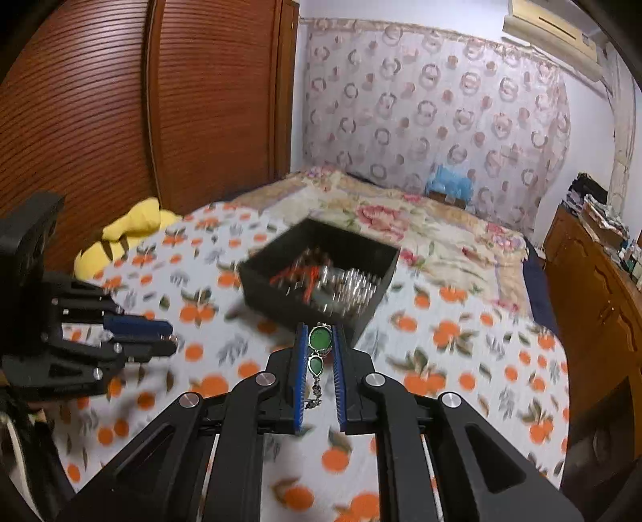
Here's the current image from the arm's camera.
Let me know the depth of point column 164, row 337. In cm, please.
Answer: 16.1 cm
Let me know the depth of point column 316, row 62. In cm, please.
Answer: 162.0 cm
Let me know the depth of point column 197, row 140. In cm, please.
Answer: 83.6 cm
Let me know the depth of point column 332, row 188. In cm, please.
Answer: 130.8 cm
